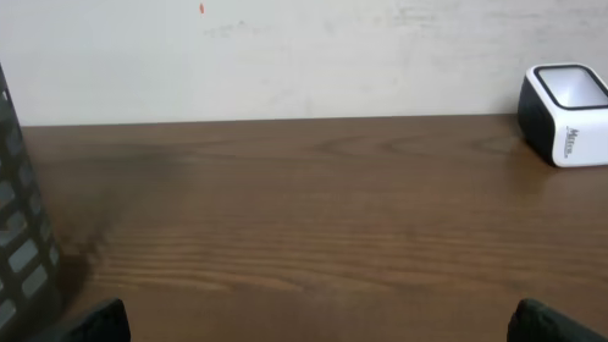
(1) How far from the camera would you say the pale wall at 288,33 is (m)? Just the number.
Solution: 0.56
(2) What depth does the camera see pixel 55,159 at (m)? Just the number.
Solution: 0.56
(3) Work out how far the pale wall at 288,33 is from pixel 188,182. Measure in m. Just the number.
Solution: 0.25
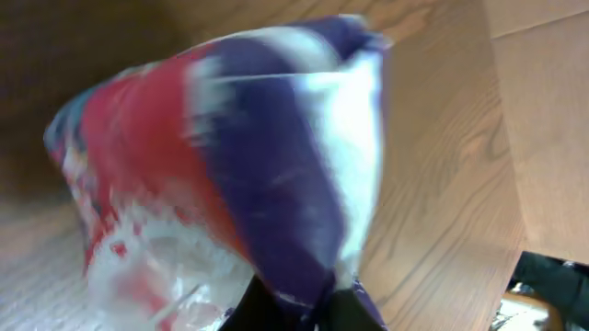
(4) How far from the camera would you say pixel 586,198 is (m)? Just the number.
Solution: 0.47
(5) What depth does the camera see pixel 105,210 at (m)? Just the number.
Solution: 0.12
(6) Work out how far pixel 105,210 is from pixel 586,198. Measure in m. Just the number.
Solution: 0.65
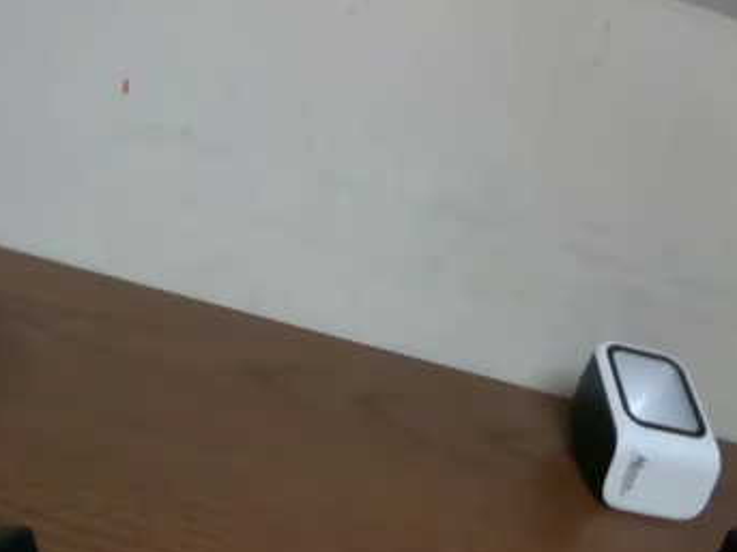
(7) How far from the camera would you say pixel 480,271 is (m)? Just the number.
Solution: 0.60
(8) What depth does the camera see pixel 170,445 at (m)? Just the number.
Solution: 0.43
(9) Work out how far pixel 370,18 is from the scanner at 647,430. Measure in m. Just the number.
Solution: 0.37
